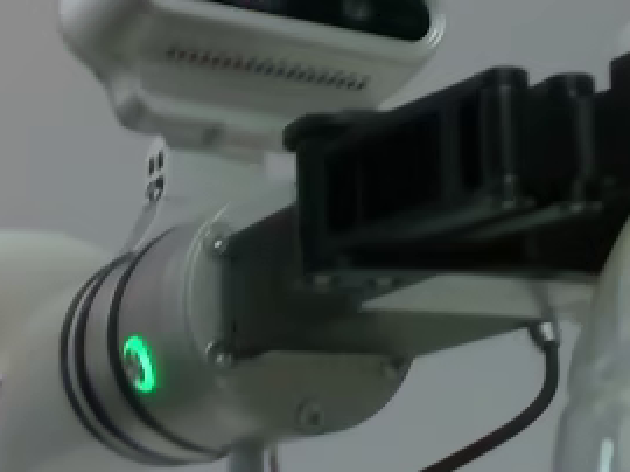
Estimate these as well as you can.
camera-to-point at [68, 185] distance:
714mm.
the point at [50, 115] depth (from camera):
709mm.
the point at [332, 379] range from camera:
302mm.
